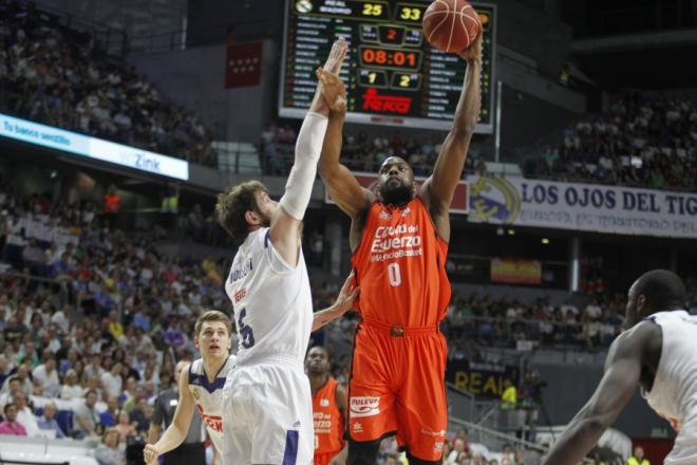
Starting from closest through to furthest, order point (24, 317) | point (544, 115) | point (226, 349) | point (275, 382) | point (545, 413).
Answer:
point (275, 382) < point (226, 349) < point (24, 317) < point (545, 413) < point (544, 115)

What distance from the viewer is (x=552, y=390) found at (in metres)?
25.4

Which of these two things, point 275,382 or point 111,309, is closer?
point 275,382

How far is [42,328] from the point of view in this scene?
16375mm

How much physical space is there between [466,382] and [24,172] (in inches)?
519

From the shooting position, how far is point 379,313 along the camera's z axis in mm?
6066

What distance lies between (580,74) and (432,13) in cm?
3094

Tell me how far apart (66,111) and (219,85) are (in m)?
8.41

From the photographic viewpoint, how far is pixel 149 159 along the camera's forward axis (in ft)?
80.2

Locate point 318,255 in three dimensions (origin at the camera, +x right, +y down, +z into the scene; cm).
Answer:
(-91, 68, 2919)

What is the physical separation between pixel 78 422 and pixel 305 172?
10.2 metres

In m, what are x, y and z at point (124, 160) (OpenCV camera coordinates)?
(-5.50, -1.77, 23.77)

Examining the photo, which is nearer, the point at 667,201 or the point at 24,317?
the point at 24,317

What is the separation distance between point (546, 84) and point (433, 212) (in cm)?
2932

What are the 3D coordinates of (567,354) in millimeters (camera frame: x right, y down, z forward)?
(5825, 3243, 25781)

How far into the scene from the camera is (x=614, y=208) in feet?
91.3

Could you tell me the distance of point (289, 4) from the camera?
82.3 ft

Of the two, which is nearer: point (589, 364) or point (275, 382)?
point (275, 382)

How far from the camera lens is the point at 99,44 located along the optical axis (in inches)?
1166

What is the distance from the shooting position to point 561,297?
102 feet

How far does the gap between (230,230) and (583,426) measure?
2.29 metres

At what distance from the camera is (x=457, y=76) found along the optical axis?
995 inches

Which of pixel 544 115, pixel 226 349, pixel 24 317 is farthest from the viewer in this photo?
pixel 544 115
